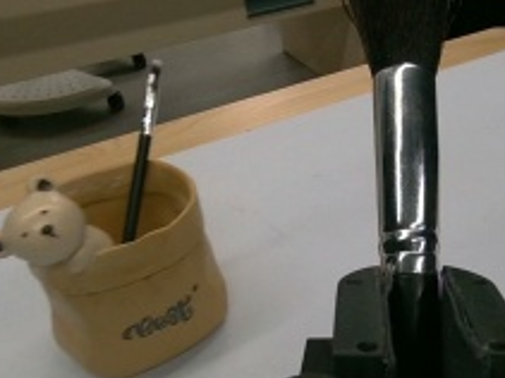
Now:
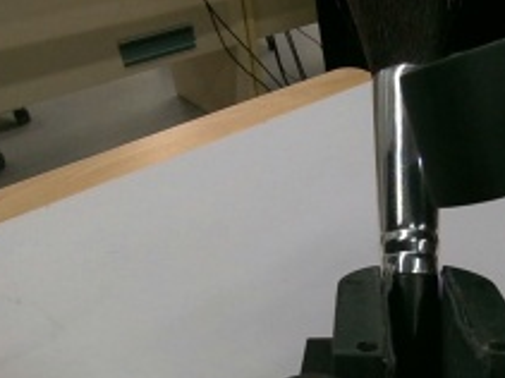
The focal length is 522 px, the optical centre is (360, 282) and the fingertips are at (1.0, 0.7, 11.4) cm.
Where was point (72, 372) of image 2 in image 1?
[302, 274]
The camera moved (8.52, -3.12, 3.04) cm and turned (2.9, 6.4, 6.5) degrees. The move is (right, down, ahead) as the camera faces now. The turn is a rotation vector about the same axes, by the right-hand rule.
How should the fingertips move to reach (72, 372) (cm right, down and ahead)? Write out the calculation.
Same point in image 1: (302, 274)
Lens distortion: small
Corrected for the turn = (302, 274) rotated by (-2.9, -6.4, -6.5) degrees = (243, 311)
Disparity in x = 243 - 72 = 171 px
Pixels from centre = 243 - 360 = -117 px
Depth = (focal length · move right - pixels from centre · move ahead) / disparity = (522 · 8.52 - (-117) · 3.04) / 171 = (4447.44 - (-355.68)) / 171 = 4803.12 / 171 = 28.1 cm
Right of the camera = (x - centre x) · depth / focal length = (72 - 360) · 28.1 / 522 = -15.5 cm
Down from the camera = (y - centre y) · depth / focal length = (372 - 282) · 28.1 / 522 = 4.8 cm
Offset = (right, down, depth) - fingertips = (-15.5, 4.8, 28.1) - (1.0, 0.7, 11.4) = (-16.5, 4.1, 16.7) cm
If I closed now, would that point be between the fingertips? no
